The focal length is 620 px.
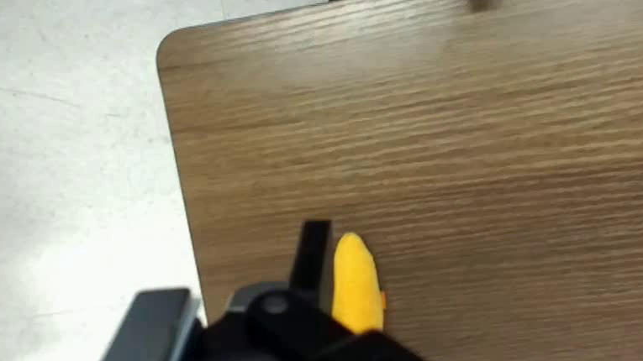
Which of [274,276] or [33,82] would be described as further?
[33,82]

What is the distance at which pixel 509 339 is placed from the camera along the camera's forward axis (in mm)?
323

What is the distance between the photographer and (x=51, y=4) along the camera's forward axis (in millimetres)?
1095

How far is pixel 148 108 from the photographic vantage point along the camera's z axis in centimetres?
108.4

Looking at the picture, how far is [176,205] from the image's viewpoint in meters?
1.10

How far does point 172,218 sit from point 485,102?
87.0 cm

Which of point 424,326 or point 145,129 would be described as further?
point 145,129

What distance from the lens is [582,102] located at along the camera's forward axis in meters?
0.30

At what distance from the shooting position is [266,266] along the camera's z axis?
0.34 meters

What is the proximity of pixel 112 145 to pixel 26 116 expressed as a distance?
15.9 centimetres

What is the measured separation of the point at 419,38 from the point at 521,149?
7.7 centimetres

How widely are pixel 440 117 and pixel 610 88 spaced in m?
0.09

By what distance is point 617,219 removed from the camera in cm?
30.2

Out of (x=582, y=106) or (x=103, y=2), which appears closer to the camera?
(x=582, y=106)

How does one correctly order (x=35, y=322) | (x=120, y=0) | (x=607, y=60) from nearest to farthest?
1. (x=607, y=60)
2. (x=120, y=0)
3. (x=35, y=322)

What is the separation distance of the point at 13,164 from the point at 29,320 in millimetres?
280

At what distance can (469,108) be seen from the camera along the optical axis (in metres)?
0.31

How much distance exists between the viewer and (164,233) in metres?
1.11

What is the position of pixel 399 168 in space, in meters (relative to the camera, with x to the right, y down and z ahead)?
(0.041, -0.006, 0.320)

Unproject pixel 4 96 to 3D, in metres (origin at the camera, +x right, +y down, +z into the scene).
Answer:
(-0.539, -0.145, 1.134)

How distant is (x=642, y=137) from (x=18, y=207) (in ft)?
3.62

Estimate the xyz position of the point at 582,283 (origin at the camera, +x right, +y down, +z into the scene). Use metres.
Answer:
(0.136, 0.054, 0.311)

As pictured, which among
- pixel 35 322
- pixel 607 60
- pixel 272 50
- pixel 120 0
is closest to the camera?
pixel 607 60
